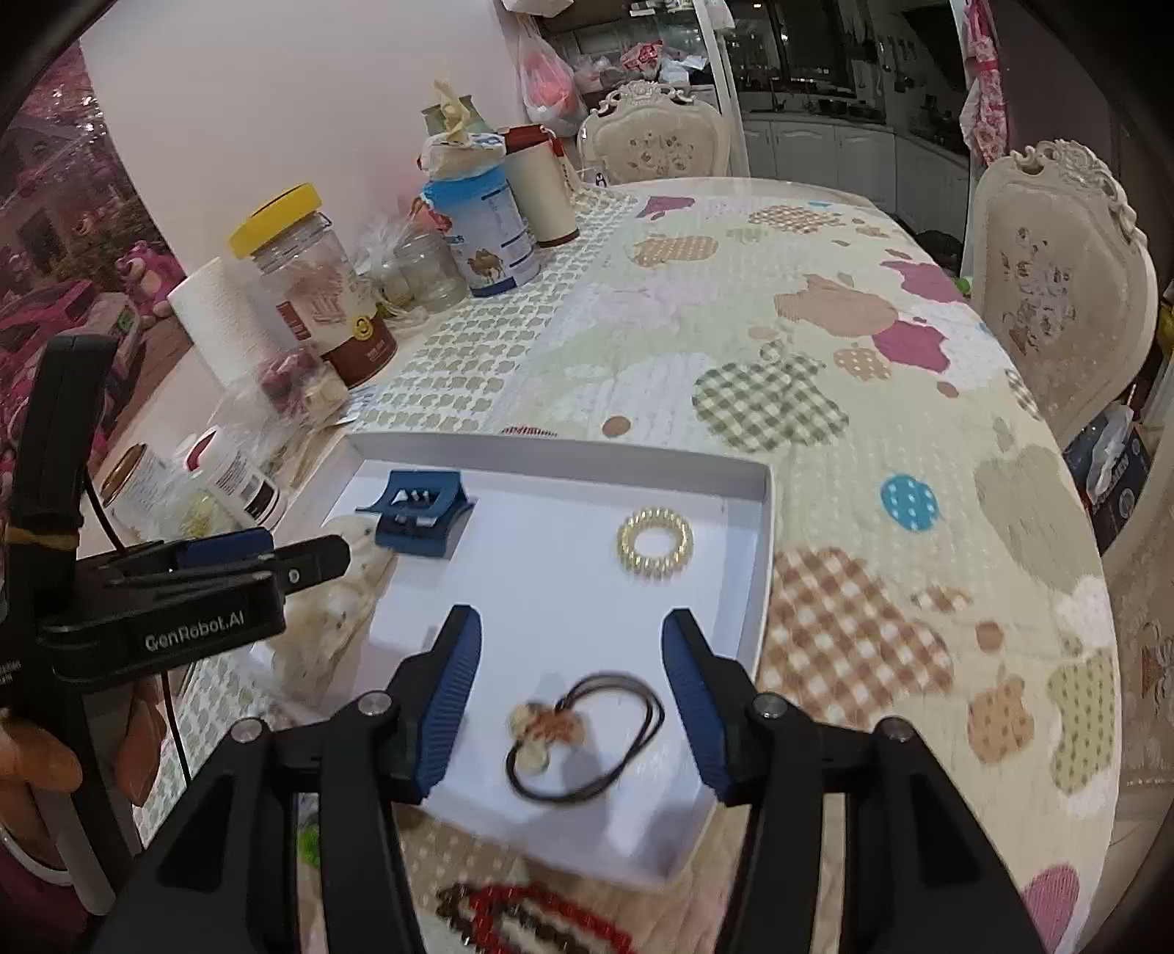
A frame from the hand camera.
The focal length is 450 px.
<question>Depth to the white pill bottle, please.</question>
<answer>12.1 in</answer>
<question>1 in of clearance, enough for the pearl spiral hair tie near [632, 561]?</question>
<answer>nope</answer>
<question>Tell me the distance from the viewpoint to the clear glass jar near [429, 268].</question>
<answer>20.8 in</answer>
